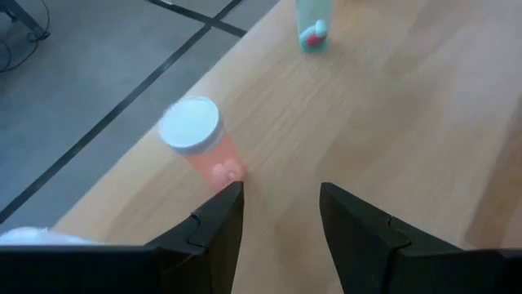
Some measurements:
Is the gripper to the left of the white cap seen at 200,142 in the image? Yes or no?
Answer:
No
